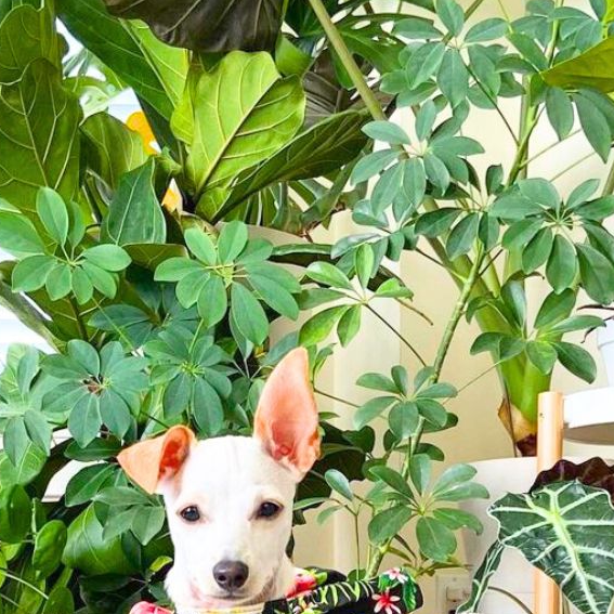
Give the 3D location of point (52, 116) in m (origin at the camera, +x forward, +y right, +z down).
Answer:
(2.00, -0.32, -0.24)

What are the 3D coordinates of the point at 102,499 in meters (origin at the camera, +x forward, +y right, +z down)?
(1.90, -0.24, 0.23)

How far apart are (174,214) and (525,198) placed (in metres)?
0.54

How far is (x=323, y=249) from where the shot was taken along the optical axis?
7.07ft

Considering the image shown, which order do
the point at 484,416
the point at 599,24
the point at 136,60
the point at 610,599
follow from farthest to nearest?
the point at 484,416 → the point at 136,60 → the point at 599,24 → the point at 610,599

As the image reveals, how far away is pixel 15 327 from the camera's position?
3.18 meters

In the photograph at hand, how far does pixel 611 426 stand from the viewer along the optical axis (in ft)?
6.60

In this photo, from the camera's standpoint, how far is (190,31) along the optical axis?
7.20 feet

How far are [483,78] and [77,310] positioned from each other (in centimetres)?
62

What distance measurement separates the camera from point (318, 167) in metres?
2.26

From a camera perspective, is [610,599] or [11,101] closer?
[610,599]

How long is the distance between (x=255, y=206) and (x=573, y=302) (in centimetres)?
59

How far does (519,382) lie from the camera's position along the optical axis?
2347 millimetres

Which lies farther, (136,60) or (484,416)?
(484,416)

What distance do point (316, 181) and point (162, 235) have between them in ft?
3.00

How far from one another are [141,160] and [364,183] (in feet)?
1.05

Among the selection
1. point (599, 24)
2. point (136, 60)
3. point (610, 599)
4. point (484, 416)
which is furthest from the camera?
point (484, 416)

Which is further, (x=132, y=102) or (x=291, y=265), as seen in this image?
(x=132, y=102)

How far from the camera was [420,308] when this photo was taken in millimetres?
2829

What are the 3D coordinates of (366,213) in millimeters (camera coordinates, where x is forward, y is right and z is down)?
(2013, 75, -118)

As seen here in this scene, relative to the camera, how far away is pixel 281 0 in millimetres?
2314

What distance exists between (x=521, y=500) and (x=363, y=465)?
460 mm

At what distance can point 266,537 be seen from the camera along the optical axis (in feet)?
3.12
